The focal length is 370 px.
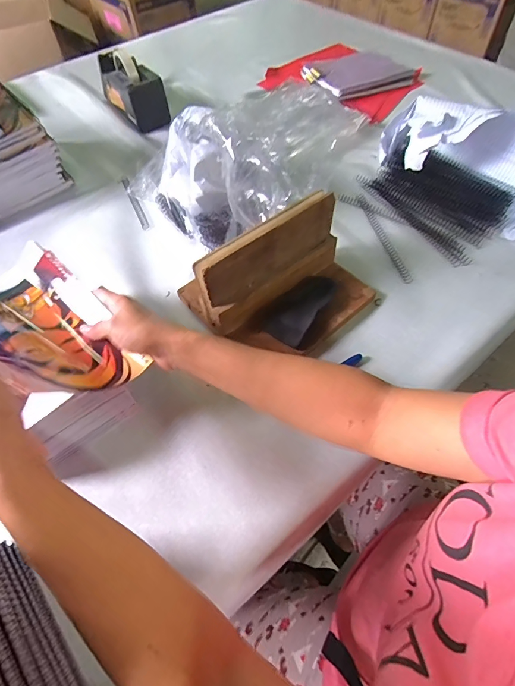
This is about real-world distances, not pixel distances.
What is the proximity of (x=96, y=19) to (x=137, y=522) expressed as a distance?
6.700 feet

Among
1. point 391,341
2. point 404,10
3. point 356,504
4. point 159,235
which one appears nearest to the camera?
point 391,341

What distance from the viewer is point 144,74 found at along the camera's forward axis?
760mm

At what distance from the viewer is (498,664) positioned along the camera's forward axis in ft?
0.648

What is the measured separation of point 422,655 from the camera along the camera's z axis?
0.238 meters

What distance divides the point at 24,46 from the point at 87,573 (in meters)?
1.643

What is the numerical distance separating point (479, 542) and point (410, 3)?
2.024 meters

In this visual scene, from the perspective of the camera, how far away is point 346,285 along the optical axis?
0.518 m

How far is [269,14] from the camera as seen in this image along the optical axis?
1282 mm

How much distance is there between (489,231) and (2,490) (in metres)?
0.689

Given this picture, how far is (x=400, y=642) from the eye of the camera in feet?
0.836

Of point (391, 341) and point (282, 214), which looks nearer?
point (282, 214)

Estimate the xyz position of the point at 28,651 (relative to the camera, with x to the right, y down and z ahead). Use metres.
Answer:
(-0.176, 0.237, 0.285)

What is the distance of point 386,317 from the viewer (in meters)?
0.516

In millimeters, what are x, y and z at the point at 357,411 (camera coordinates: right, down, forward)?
(89, 61, 328)

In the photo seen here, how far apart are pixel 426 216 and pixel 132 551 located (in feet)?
2.066

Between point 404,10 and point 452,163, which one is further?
point 404,10

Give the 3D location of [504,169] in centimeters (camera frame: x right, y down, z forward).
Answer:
(42.2, -29.7, 63.3)

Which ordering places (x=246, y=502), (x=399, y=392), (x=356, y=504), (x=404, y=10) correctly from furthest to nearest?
1. (x=404, y=10)
2. (x=356, y=504)
3. (x=246, y=502)
4. (x=399, y=392)

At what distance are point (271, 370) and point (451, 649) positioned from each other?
0.765 feet

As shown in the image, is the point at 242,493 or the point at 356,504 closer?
the point at 242,493

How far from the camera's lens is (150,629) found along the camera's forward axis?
0.784 ft

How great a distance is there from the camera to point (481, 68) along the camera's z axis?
865mm
